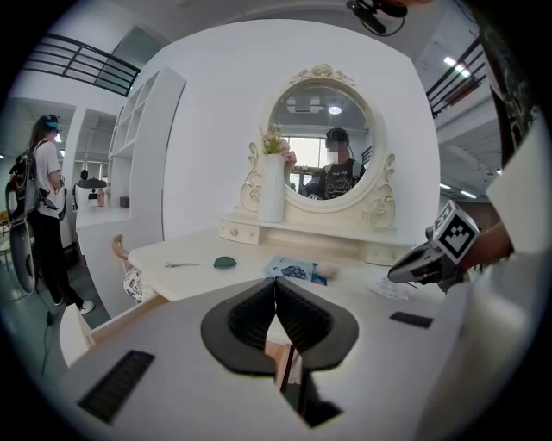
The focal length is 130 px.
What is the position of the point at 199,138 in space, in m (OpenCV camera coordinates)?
(-0.447, -0.475, 0.642)

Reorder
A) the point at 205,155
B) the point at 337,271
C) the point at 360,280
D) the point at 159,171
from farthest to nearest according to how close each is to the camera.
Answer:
the point at 159,171 > the point at 205,155 > the point at 337,271 > the point at 360,280

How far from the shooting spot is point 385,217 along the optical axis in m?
0.427

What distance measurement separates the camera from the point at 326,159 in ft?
1.659

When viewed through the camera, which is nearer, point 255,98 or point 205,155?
point 255,98

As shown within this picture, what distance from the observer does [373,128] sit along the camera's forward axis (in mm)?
406

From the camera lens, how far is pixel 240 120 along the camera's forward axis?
560 millimetres

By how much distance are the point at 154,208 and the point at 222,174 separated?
626 millimetres

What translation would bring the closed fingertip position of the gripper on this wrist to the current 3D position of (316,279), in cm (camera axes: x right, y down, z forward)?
(8.8, 9.0, 16.6)

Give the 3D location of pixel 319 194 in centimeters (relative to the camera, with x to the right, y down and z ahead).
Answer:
(18.7, -9.8, 51.9)

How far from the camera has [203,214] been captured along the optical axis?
686mm

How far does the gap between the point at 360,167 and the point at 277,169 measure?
35.2cm

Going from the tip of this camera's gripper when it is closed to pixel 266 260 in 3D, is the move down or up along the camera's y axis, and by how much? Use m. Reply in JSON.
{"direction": "down", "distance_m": 0.068}

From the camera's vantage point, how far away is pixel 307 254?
42.3 centimetres

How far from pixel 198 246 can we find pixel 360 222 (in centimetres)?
59.8

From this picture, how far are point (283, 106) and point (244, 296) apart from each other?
28.09 inches

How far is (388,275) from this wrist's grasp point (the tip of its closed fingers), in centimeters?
26.9

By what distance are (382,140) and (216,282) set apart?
731 millimetres

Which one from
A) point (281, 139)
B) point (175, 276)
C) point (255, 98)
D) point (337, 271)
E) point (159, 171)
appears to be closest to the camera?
point (175, 276)

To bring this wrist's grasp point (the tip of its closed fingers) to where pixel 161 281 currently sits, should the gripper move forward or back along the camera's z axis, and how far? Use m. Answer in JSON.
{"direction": "forward", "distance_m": 0.089}

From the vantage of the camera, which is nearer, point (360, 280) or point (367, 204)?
point (360, 280)

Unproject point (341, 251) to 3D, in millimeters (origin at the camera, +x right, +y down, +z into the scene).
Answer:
(262, 134, 465)

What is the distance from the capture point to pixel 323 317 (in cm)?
5.6

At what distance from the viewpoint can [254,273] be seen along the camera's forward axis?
0.288 meters

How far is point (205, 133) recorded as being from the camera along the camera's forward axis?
62.7 centimetres

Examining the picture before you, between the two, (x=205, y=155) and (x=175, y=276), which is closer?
(x=175, y=276)

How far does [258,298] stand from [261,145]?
556mm
